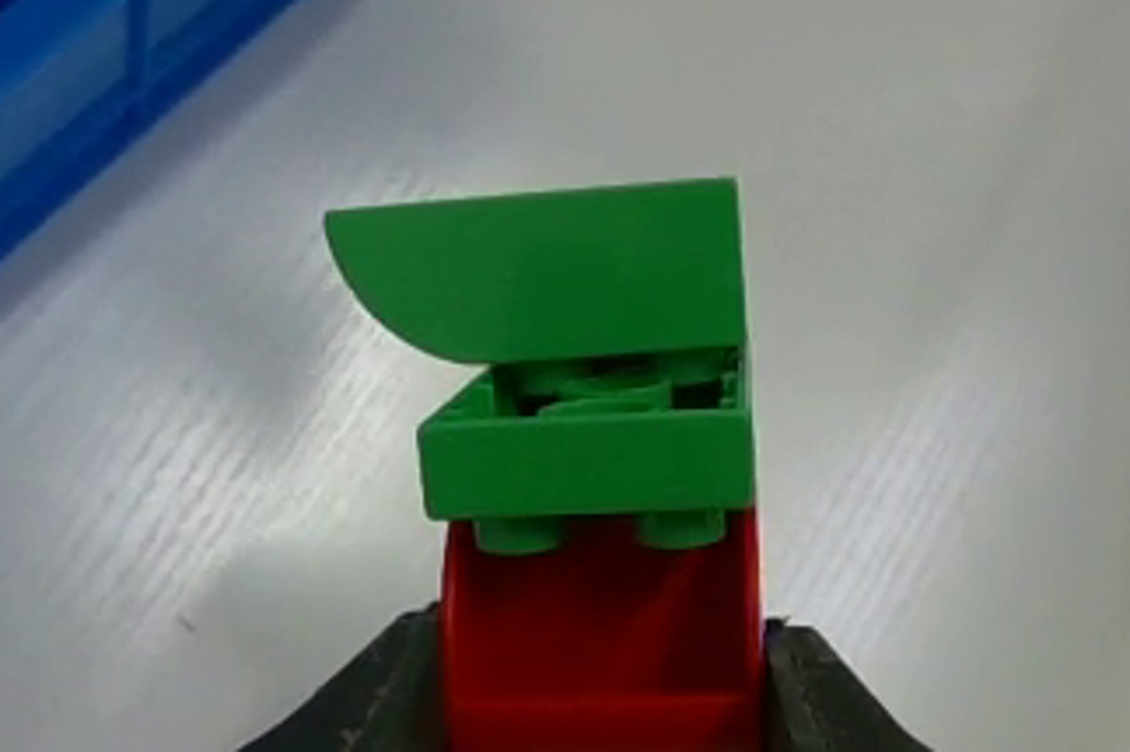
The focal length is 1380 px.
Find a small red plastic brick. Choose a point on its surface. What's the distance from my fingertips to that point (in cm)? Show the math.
Where the fingertips would meet: at (612, 658), depth: about 14.9 cm
Small red plastic brick: at (603, 645), depth: about 13.7 cm
Forward = object depth - fingertip depth = 13.7 - 14.9 = -1.2 cm
Right of the fingertips: about 0.0 cm
Down from the fingertips: about -0.3 cm
Straight-line distance = sqrt(forward^2 + right^2 + down^2) = sqrt((-1.2)^2 + 0.0^2 + (-0.3)^2) = 1.2 cm
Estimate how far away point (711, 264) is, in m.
0.155
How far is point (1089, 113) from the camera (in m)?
0.425
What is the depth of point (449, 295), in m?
0.157
